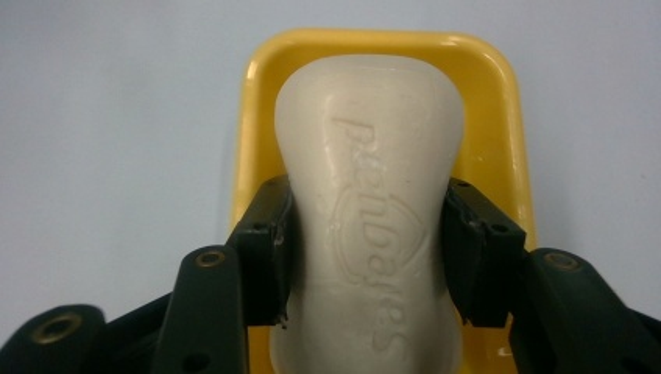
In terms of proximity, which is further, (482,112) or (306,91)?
(482,112)

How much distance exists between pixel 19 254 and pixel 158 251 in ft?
0.178

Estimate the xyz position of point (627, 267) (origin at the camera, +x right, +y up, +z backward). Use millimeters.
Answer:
(120, -33, -136)

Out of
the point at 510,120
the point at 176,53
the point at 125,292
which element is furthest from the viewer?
the point at 176,53

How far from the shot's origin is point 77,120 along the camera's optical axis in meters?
0.146

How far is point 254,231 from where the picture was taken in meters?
0.064

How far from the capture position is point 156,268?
0.133 m

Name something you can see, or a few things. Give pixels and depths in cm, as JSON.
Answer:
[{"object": "yellow soap dish", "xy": [498, 100], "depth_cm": 11.4}]

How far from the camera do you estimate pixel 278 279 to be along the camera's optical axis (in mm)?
66

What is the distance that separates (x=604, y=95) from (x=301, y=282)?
0.167 meters

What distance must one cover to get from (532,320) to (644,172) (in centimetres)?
13.3

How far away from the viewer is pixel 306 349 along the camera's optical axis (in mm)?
72

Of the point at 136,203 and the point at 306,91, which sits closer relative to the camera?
the point at 306,91

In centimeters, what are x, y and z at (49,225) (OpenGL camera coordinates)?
(-11.3, -1.6, -13.6)

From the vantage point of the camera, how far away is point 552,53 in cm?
15.8

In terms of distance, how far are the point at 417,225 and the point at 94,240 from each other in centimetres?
13.0

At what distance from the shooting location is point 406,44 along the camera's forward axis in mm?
116

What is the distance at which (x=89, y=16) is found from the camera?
15.8 cm
